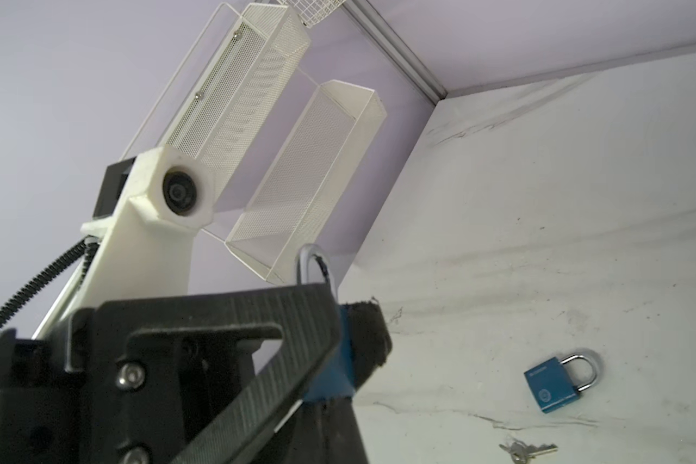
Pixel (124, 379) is 0.373 meters above the table.
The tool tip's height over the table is 0.332 meters.
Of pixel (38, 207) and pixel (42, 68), pixel (42, 68) is higher.
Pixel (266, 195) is 0.210 meters above the table.
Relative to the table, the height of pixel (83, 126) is 0.498 meters.
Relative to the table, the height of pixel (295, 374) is 0.346 meters.
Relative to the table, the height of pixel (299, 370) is 0.346 meters.
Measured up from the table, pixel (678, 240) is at 0.000 meters.
